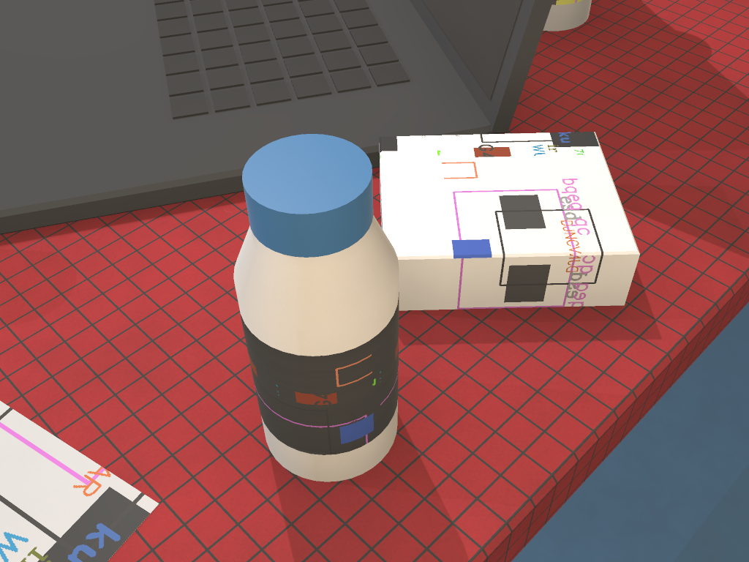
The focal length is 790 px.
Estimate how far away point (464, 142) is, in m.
0.31
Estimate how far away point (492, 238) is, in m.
0.27
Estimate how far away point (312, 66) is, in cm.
38.3
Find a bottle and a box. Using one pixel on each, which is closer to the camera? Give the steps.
Bottle: pixel (320, 307), depth ≈ 18.8 cm
Box: pixel (505, 221), depth ≈ 28.1 cm
Compare the depths: 18.8 < 28.1
Closer to the camera: bottle
